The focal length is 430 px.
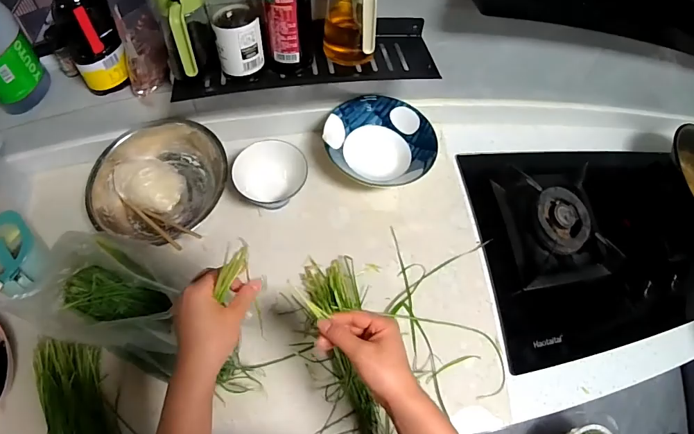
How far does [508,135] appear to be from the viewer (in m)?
0.86

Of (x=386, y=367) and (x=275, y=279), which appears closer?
(x=386, y=367)

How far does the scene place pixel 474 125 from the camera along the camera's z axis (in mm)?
864

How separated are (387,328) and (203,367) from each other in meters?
0.18

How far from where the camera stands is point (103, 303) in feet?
1.89

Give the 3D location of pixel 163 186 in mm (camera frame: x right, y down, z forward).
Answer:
(-326, -59, 716)

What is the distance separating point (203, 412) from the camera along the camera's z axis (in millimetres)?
348

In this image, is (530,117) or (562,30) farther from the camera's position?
(530,117)

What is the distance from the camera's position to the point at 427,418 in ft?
1.25

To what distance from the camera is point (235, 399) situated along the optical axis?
0.59 meters

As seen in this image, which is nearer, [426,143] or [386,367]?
[386,367]

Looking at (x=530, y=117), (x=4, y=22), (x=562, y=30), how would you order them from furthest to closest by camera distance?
(x=530, y=117), (x=562, y=30), (x=4, y=22)

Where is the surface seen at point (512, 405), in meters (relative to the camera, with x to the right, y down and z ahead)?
(0.281, 0.298, 0.616)

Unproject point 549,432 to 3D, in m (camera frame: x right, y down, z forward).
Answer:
(0.789, 0.770, 1.318)

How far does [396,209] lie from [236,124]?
34.3 cm

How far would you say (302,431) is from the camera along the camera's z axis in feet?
1.92

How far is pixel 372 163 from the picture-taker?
795mm

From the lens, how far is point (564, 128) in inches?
35.05

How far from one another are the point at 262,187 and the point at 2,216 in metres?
0.52

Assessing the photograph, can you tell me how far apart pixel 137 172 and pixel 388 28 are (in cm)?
50.4

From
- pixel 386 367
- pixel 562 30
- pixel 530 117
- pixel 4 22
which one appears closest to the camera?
pixel 386 367

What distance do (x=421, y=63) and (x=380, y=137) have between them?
0.812 feet

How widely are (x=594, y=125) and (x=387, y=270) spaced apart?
0.65 m
